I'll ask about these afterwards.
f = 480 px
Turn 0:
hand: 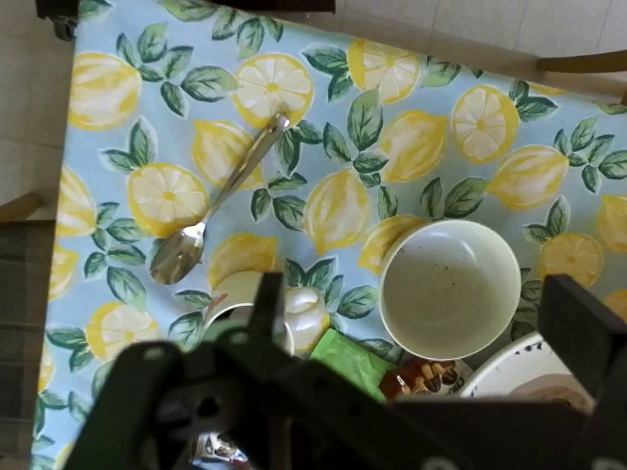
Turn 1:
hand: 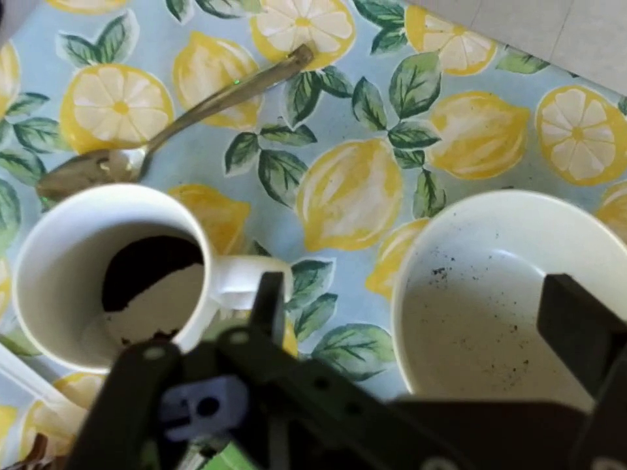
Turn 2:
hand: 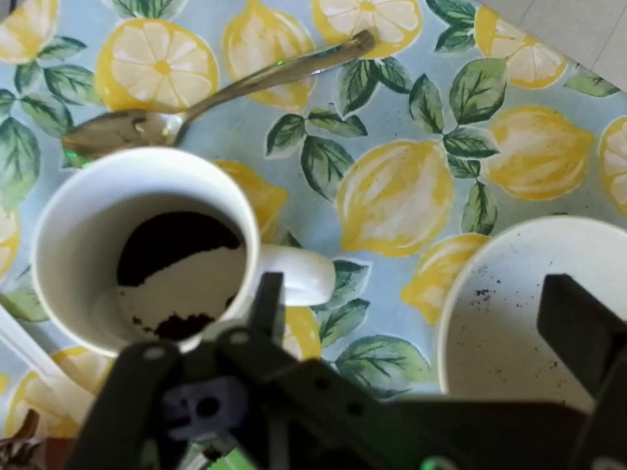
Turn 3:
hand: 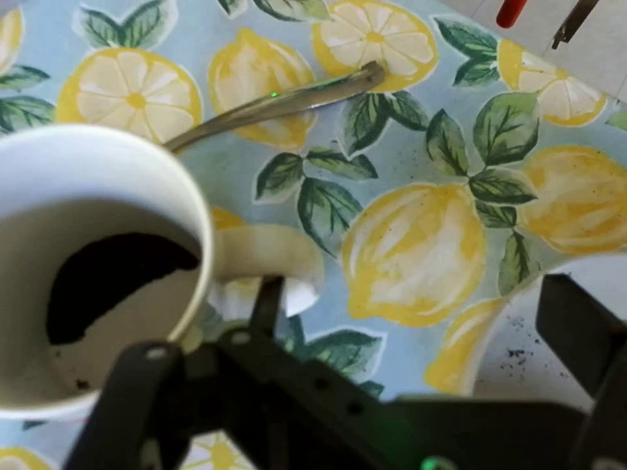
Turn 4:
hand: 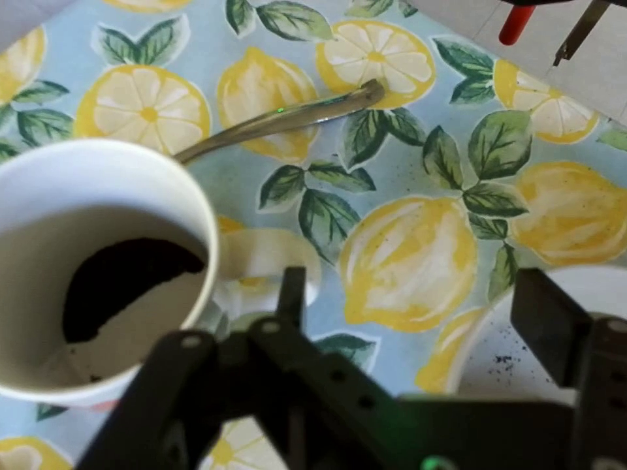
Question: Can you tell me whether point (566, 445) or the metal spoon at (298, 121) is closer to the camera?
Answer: Pretty sure it's point (566, 445).

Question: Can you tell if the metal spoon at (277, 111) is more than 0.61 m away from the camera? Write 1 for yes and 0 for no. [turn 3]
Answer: 0

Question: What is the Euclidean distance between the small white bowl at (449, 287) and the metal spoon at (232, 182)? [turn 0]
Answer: Around 0.261 m, point to point.

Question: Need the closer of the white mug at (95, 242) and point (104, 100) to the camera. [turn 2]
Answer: It looks like the white mug at (95, 242) is nearer.

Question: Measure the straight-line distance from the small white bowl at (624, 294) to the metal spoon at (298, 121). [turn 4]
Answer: Straight line: 0.186 m.

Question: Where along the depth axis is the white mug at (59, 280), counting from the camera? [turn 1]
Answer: Roughly 0.239 m from the viewpoint.

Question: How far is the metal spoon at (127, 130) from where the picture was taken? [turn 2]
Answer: 0.274 m.

